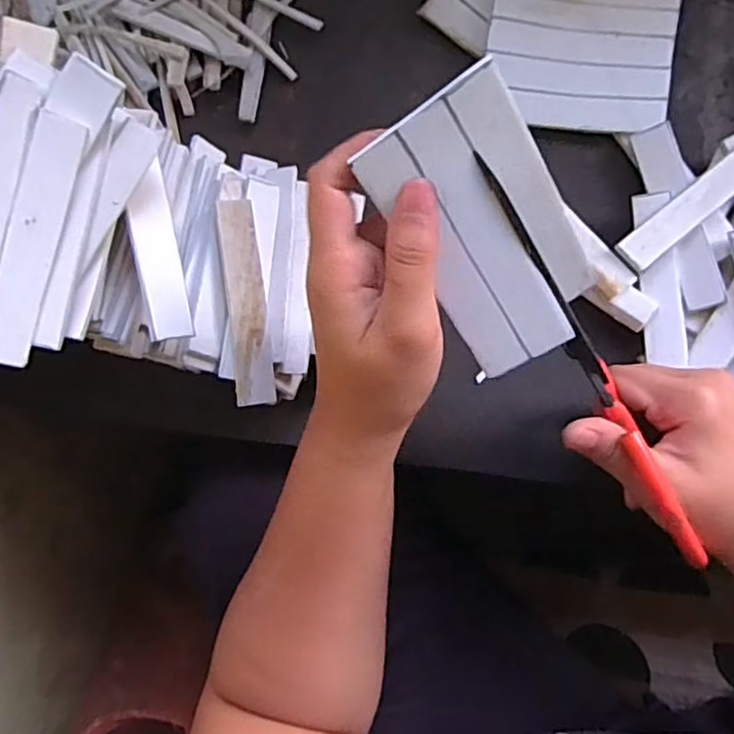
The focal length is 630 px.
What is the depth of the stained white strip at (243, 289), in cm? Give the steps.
Edges: (234, 198), (256, 405)
Real size ≈ 10.9 cm
Size in pixels = sqrt((256 - 234)^2 + (405 - 198)^2) = 208 px
Depth = focal length * real size / size in pixels = 630 * 10.9 / 208 = 33.0 cm
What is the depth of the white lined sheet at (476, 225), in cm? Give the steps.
Edges: (417, 107), (571, 338)
Real size ≈ 10.9 cm
Size in pixels = sqrt((571 - 417)^2 + (338 - 107)^2) = 278 px
Depth = focal length * real size / size in pixels = 630 * 10.9 / 278 = 24.7 cm
